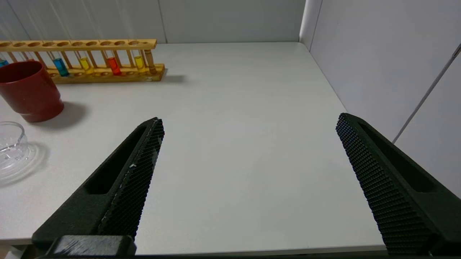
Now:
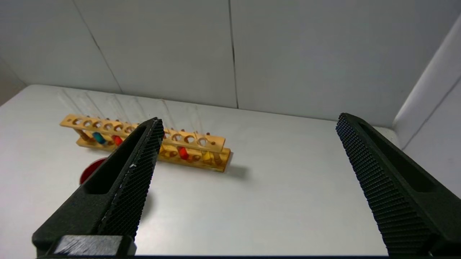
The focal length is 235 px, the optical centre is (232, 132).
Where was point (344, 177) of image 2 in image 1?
[269, 70]
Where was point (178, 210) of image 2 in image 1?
[117, 111]
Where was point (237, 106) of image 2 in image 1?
[166, 41]
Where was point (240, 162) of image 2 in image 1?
[176, 73]
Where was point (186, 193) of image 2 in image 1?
[123, 99]
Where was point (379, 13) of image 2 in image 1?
out of view
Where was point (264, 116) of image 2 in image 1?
[193, 45]
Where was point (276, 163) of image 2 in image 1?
[209, 70]
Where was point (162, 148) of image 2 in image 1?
[91, 69]
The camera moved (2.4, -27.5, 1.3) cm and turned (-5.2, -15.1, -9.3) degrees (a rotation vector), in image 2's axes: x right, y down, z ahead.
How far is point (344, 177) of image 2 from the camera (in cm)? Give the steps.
Match in image 1: (269, 70)
Lens distortion: small
With the camera's turn undone = (269, 70) rotated by (5.2, 15.1, 9.3) degrees = (352, 53)
Shift in y = 53 − 177 = -124 px
Pixels from centre = 53 − 132 = -79 px
Depth = (focal length × move down − pixels from centre × move ahead) / shift = (235 × (-27.5) − (-79) × 1.3) / (-124) = (-6462.5 − (-102.7)) / (-124) = -6359.8 / (-124) = 51.3 cm
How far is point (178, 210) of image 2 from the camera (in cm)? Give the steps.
Match in image 1: (117, 111)
Lens distortion: small
With the camera's turn undone = (117, 111) rotated by (5.2, 15.1, 9.3) degrees = (191, 80)
Shift in y = 80 − 210 = -130 px
Pixels from centre = 80 − 132 = -52 px
Depth = (focal length × move down − pixels from centre × move ahead) / shift = (235 × (-27.5) − (-52) × 1.3) / (-130) = (-6462.5 − (-67.6)) / (-130) = -6394.9 / (-130) = 49.2 cm
